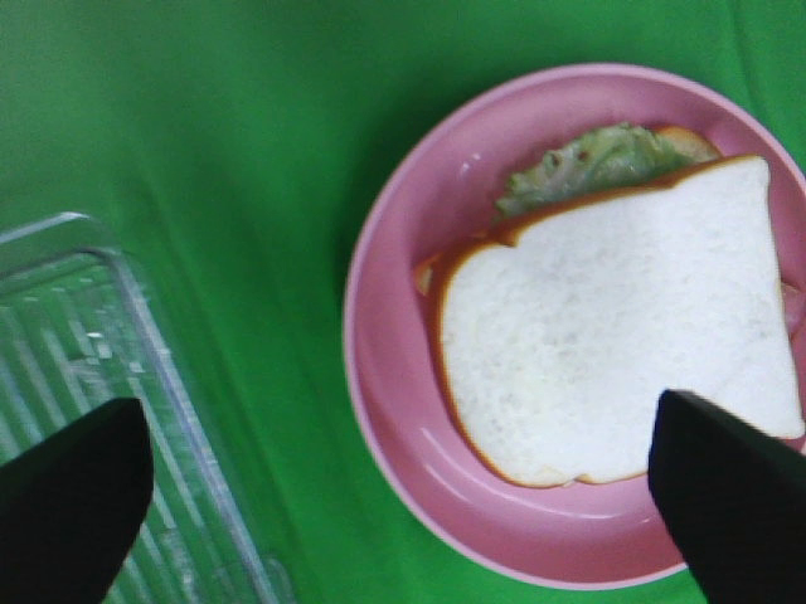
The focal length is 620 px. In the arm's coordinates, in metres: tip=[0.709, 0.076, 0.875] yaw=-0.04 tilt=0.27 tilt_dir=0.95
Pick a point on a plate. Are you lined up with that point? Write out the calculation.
Plate: pixel (577, 535)
Going straight down, the gripper lands at: (348, 317)
Gap right in the image ≈ 0.102 m
Gap up in the image ≈ -0.100 m
Image right, in the arm's axes = (cos(yaw), sin(yaw)) = (cos(-0.04), sin(-0.04)) = (0.999, -0.040)
Image up, in the arm's axes = (-sin(yaw), cos(yaw)) = (0.040, 0.999)
Move = gap right * image right + gap up * image up = 0.102 * (0.999, -0.040) + (-0.100) * (0.040, 0.999) = (0.098, -0.104) m
Target = tip + move = (0.709, 0.076) + (0.098, -0.104) = (0.807, -0.028) m
Distance to move = sqrt(0.098^2 + (-0.104)^2) = 0.143 m
Lined up (within 0.02 m)? 0.143 >= 0.02, so no
